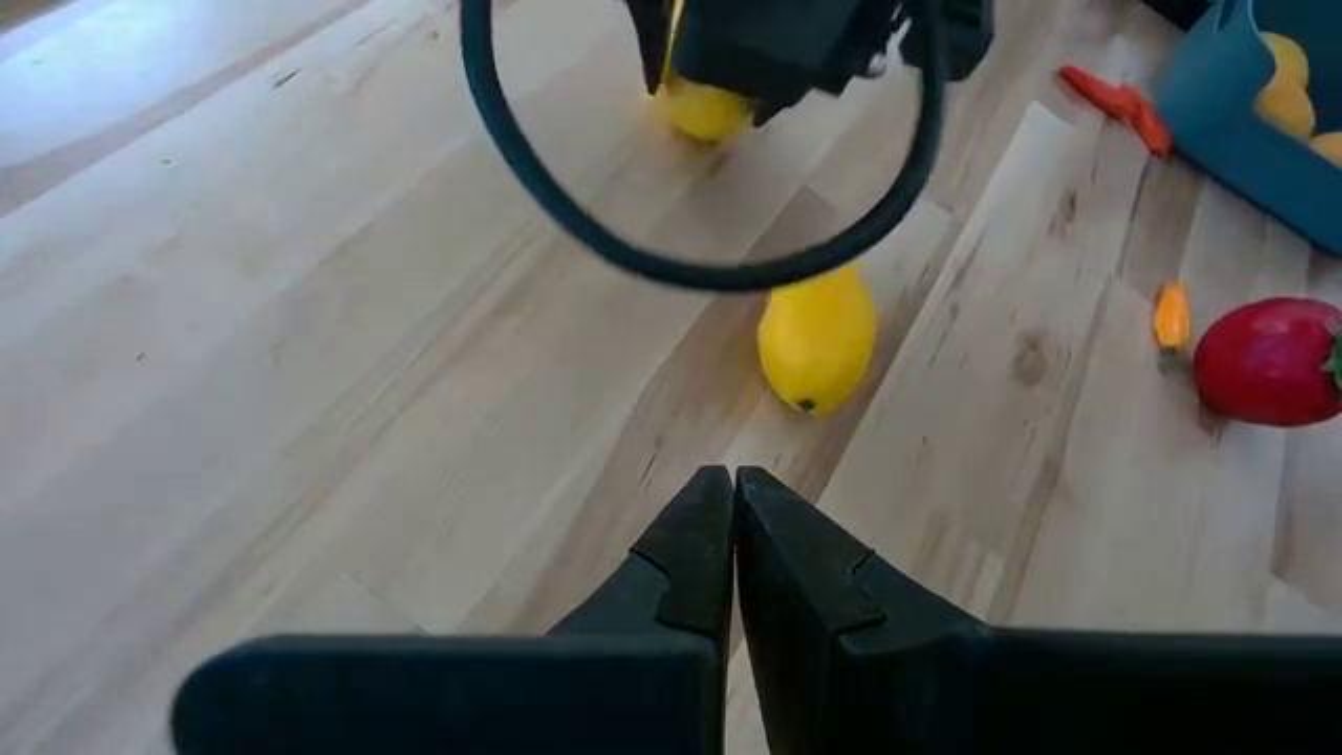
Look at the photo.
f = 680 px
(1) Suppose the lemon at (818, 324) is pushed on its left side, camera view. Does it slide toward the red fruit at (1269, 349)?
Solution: Yes.
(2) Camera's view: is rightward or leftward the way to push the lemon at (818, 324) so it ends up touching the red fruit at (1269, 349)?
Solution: Rightward.
